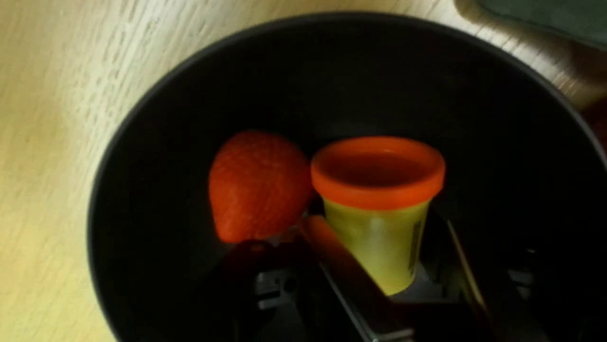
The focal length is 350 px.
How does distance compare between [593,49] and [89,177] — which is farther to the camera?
[89,177]

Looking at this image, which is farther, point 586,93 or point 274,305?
point 586,93

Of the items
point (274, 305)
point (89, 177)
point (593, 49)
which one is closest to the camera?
point (274, 305)

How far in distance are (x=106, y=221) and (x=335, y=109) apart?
98mm

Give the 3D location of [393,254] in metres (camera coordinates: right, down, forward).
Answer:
(0.034, 0.031, 0.133)

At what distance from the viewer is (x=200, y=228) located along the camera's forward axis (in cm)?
16.4

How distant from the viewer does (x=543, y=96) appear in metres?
0.090

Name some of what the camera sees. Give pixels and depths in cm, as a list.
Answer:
- orange-lidded tub (374, 238): 12.9 cm
- strawberry (258, 187): 13.3 cm

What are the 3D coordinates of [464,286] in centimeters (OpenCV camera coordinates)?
(4.8, 3.4, 10.6)

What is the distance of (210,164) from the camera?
5.91 inches

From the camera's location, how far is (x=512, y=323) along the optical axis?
0.076m

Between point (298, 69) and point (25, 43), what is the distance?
13.4 centimetres

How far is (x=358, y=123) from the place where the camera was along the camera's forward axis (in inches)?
6.10

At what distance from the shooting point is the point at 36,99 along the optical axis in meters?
0.170

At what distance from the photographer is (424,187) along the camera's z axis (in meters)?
0.123

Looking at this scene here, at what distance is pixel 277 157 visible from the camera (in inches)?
5.40

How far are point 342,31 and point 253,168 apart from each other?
63mm

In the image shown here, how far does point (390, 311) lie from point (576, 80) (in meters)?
0.134
